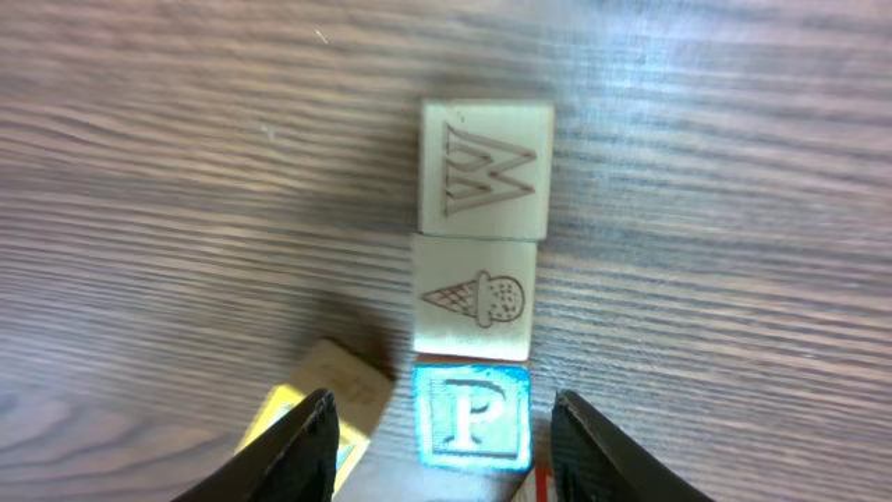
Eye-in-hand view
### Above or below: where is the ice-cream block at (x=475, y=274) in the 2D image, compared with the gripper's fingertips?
Above

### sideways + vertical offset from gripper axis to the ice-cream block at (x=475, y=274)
Right: 0.008 metres, then up: 0.021 metres

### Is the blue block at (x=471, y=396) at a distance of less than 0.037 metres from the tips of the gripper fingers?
Yep

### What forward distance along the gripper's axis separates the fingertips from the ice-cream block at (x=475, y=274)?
0.024 metres

